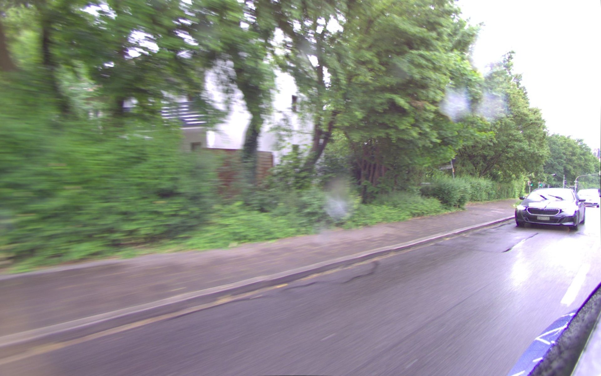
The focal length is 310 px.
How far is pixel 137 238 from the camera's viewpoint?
5848mm

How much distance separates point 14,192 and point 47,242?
836 mm

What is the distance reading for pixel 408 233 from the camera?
8.96 meters

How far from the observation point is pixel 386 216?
11.2 m

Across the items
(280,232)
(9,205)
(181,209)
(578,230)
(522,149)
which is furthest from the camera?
(522,149)

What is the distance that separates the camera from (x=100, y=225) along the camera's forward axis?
201 inches

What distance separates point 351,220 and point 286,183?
124 inches

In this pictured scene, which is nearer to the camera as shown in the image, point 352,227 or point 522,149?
point 352,227

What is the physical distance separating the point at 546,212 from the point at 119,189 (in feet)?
45.0

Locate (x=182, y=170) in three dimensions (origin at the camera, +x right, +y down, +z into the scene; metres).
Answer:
(-2.19, -0.25, 5.97)

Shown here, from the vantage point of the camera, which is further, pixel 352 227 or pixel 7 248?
pixel 352 227

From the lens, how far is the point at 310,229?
8364 mm

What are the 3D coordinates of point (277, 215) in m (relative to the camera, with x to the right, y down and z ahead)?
(-0.51, 0.83, 8.53)

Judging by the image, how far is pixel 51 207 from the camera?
14.9ft

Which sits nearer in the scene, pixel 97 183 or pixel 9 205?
pixel 9 205

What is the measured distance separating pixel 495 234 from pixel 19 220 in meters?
11.5

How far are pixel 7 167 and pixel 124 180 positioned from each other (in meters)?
1.46

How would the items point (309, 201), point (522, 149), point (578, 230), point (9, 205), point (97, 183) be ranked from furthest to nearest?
point (522, 149) > point (578, 230) > point (309, 201) > point (97, 183) > point (9, 205)

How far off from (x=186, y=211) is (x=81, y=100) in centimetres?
1241

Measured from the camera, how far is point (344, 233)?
8.42 m

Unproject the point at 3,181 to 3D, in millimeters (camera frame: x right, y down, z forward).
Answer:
(-3956, -39, 4192)

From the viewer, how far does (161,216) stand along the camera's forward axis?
5.72 meters

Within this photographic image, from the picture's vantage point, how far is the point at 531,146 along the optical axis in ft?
84.2
